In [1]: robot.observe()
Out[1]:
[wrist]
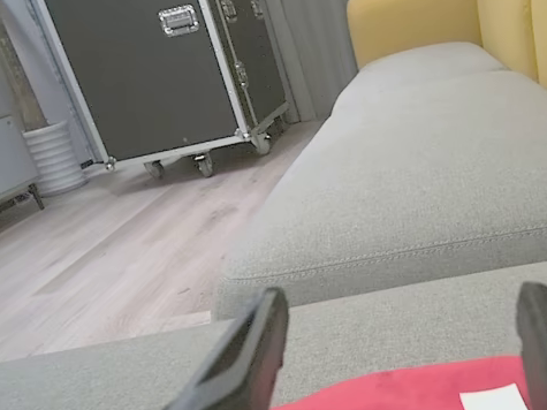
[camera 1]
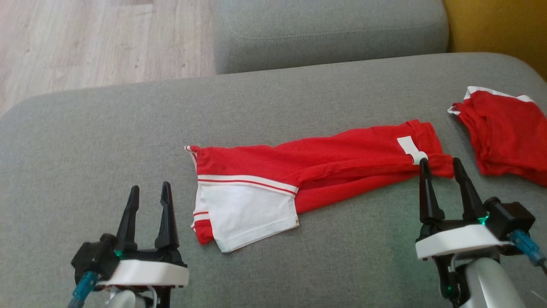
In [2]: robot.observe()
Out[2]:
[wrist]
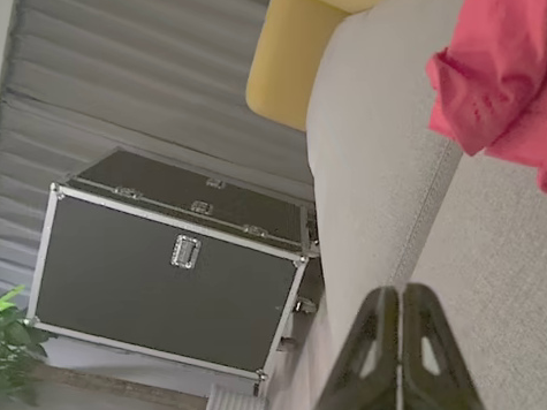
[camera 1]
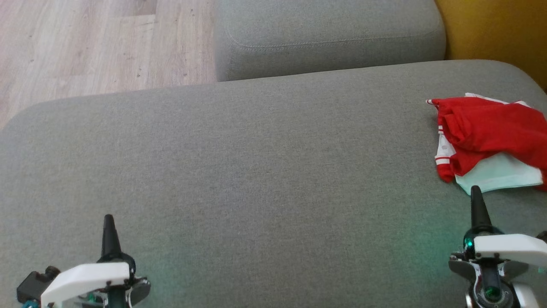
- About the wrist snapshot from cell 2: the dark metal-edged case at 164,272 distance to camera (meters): 2.8
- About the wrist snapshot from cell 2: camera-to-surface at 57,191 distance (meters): 2.8
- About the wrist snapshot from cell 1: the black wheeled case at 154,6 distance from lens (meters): 2.7
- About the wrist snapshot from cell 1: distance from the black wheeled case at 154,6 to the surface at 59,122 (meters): 1.1
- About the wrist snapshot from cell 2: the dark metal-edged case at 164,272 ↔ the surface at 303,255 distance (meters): 0.7
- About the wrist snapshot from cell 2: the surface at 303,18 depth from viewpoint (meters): 2.7
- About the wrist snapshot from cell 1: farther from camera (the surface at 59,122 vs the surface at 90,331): surface at 59,122
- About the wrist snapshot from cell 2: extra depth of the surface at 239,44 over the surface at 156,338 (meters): 0.7
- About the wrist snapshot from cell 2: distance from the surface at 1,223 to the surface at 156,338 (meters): 1.7
